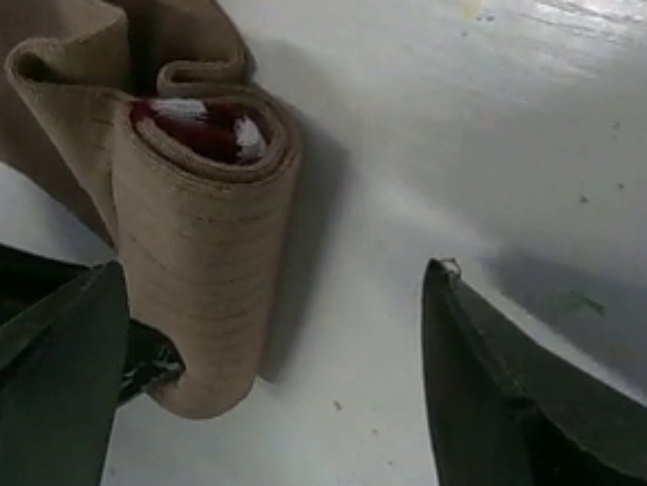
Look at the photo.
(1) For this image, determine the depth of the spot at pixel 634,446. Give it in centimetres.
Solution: 7.8 centimetres
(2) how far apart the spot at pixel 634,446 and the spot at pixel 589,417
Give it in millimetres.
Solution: 9 millimetres
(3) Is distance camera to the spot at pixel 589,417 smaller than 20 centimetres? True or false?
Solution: true
